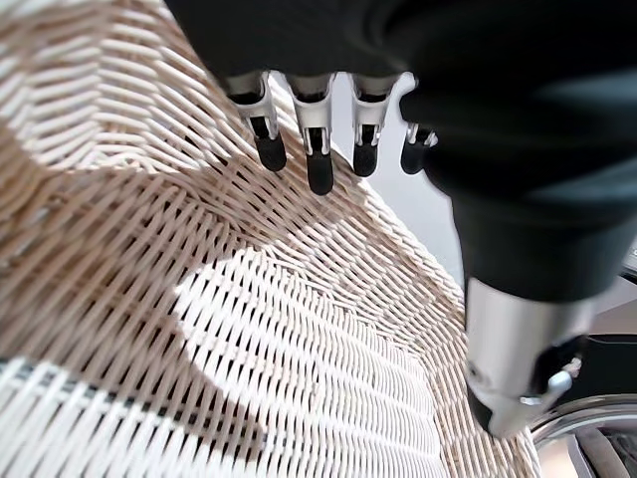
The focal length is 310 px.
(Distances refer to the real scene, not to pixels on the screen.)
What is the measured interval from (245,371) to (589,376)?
1.088 feet

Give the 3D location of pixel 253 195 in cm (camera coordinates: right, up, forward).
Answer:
(-3.8, 3.1, 16.2)

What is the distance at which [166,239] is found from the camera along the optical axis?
134 millimetres

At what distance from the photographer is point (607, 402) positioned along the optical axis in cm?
26.3

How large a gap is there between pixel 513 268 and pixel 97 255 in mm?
127

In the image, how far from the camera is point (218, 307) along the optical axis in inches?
5.55

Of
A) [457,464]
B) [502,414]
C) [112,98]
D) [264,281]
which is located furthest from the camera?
[457,464]

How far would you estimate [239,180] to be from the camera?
157mm

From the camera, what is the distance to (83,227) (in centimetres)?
11.1

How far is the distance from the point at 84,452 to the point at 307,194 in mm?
133

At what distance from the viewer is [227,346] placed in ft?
0.45

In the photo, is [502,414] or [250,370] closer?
[502,414]

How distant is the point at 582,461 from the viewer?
462 millimetres

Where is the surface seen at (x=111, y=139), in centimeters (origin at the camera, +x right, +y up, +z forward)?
(-8.7, 4.7, 12.8)

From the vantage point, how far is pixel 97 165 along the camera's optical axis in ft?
0.40

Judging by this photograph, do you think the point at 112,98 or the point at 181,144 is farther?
the point at 181,144

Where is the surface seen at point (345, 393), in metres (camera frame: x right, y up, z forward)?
(0.012, -0.081, 0.184)

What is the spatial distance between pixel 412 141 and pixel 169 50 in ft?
0.34

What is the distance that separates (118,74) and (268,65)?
7.9 cm

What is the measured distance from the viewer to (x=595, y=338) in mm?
328

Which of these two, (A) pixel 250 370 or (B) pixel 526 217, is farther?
(A) pixel 250 370

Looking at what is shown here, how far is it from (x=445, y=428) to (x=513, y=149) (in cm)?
26.0

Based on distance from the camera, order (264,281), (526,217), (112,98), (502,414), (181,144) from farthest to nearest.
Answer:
(264,281), (181,144), (112,98), (502,414), (526,217)
